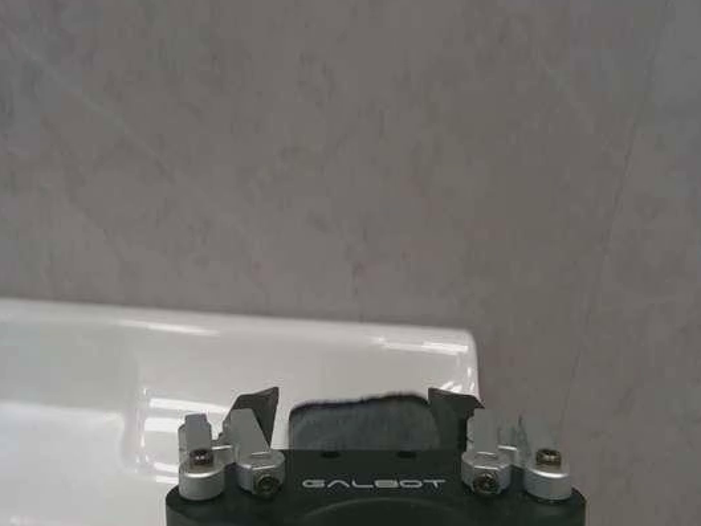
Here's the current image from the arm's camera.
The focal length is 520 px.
Please compare the spot at pixel (53, 473) and the spot at pixel (539, 404) and say which is nearer to the camera.
Pretty sure it's the spot at pixel (53, 473).
Please compare the spot at pixel (375, 39) and the spot at pixel (36, 359) and say which is nearer to the camera.
Pretty sure it's the spot at pixel (375, 39).
How far is the spot at pixel (375, 39) away from the spot at pixel (36, 359)?
About 30.1cm.
the depth at the spot at pixel (607, 396)?
Close to 37.7cm.
What is the Euclidean distance between the spot at pixel (53, 473) and the spot at pixel (253, 310)?
15.9cm or so.
Find the real distance, not the image one, between the spot at pixel (350, 241) and the spot at pixel (607, 396).
It comes to 22.1cm.
